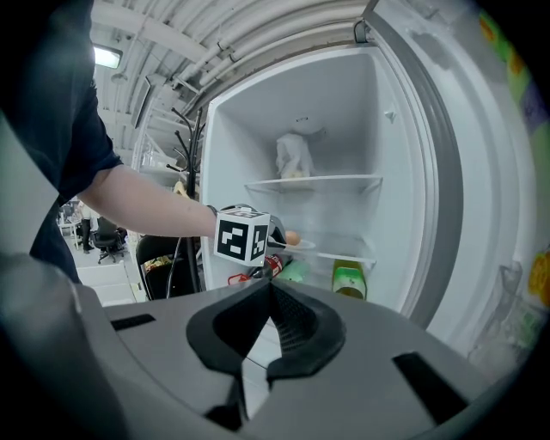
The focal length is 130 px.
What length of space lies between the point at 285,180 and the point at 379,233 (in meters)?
0.290

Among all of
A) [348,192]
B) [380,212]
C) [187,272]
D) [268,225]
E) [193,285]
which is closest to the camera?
[268,225]

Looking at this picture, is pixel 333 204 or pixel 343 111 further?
pixel 333 204

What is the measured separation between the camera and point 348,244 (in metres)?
0.530

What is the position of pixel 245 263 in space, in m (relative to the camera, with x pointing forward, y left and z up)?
(0.169, 0.041, -0.063)

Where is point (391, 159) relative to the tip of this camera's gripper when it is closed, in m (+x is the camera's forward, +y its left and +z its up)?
(0.081, -0.230, 0.165)

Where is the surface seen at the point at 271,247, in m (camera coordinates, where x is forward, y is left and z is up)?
(0.292, 0.009, -0.070)

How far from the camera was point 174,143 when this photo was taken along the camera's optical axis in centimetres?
113.1

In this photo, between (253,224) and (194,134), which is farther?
(194,134)

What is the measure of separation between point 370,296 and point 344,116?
1.690 feet

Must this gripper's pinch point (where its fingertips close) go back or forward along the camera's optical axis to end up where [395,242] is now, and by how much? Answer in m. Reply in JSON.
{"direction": "forward", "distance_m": 0.069}

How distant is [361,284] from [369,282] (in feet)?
0.080

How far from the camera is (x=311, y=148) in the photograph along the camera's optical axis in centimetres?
54.3

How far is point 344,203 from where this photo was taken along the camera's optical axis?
0.540m

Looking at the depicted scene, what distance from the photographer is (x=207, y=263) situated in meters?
0.347

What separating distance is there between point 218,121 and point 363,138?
0.519 metres

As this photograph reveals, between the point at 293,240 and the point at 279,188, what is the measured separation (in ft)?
1.015

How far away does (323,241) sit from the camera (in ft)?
1.927

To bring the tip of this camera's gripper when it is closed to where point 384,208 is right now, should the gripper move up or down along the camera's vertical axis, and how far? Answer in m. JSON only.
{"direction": "up", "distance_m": 0.073}

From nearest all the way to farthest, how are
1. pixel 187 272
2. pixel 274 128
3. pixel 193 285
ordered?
pixel 274 128, pixel 193 285, pixel 187 272

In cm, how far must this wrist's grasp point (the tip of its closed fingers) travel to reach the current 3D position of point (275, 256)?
40.8

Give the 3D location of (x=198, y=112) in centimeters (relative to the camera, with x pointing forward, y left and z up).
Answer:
(59.1, 46.2, 63.9)

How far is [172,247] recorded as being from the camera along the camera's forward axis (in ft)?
3.232

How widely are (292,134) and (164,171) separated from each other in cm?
101.5

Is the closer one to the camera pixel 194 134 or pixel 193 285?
pixel 194 134

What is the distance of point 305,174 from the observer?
46.5 centimetres

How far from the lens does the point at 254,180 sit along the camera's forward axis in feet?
1.616
